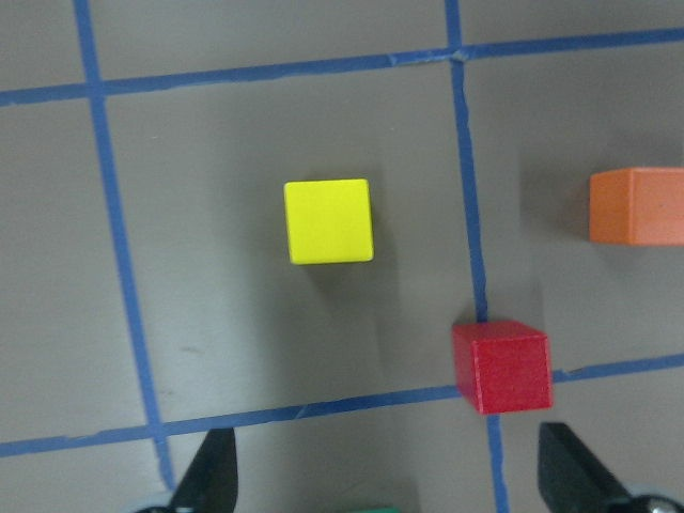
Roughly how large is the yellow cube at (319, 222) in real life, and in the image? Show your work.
Actual size ≈ 5.0 cm
Edges: (287, 224), (370, 219)
Apparent size = √((370 − 287)² + (224 − 219)²) = 83 px
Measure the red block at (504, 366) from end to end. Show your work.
Actual size ≈ 6.1 cm
Edges: (456, 371), (550, 362)
Apparent size = √((550 − 456)² + (371 − 362)²) = 94 px
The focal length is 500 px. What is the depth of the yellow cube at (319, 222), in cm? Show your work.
Distance from the camera = focal length × actual size ÷ apparent size = 500 × 5.0 ÷ 83 = 30.1 cm
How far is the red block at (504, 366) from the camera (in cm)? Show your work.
Distance from the camera = focal length × actual size ÷ apparent size = 500 × 6.1 ÷ 94 = 32.4 cm
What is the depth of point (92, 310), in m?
0.342
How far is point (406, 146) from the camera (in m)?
0.344
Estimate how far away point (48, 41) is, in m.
0.329
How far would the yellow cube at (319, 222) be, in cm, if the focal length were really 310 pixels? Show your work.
Distance from the camera = focal length × actual size ÷ apparent size = 310 × 5.0 ÷ 83 = 18.7 cm
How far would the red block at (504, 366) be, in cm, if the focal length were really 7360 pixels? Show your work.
Distance from the camera = focal length × actual size ÷ apparent size = 7360 × 6.1 ÷ 94 = 477.6 cm
